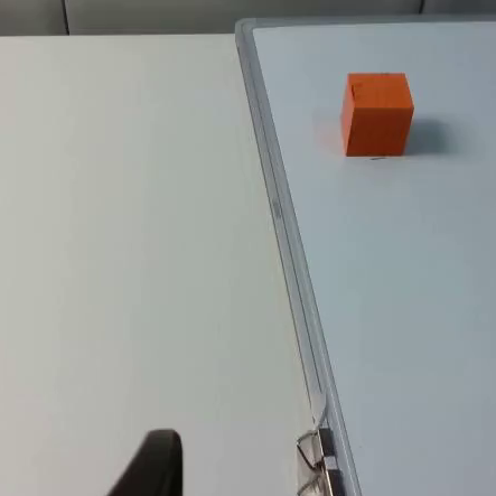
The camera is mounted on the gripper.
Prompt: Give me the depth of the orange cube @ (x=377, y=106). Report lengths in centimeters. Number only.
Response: 55.2

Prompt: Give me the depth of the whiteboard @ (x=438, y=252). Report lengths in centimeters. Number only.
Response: 52.2

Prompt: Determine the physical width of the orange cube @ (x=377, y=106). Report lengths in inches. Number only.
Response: 2.3

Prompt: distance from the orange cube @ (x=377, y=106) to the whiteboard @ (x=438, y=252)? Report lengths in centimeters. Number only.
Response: 12.8

